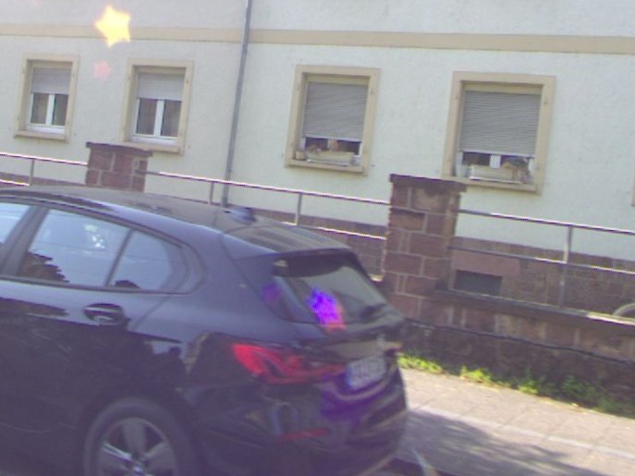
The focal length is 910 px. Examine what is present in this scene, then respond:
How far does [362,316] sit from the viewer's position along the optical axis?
453 centimetres

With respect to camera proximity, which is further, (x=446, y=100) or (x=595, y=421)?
(x=446, y=100)

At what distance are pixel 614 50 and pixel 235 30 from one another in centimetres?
626

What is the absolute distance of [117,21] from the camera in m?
17.2

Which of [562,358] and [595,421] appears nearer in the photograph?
[595,421]

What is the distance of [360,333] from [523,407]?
3651 millimetres

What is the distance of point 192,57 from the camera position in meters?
16.5

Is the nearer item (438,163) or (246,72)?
(438,163)

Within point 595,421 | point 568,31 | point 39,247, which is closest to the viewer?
point 39,247

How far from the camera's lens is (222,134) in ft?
53.3

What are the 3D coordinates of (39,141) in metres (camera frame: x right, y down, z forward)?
(-5.66, -1.87, 17.88)

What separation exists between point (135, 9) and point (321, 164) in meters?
4.91

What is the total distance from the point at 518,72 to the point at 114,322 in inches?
444

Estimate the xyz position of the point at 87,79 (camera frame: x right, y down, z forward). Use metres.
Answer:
(-4.56, -3.01, 17.49)

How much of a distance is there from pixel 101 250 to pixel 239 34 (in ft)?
40.3

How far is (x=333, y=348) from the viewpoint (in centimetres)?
401

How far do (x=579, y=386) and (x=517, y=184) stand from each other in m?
6.70

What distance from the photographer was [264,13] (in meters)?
16.0

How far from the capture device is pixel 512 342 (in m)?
8.21

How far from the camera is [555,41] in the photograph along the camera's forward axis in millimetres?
14050

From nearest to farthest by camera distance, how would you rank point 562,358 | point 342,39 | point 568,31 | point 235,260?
point 235,260 → point 562,358 → point 568,31 → point 342,39

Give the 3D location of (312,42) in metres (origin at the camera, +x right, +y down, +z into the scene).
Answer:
(-0.12, -3.22, 15.57)

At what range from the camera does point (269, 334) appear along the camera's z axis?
387cm
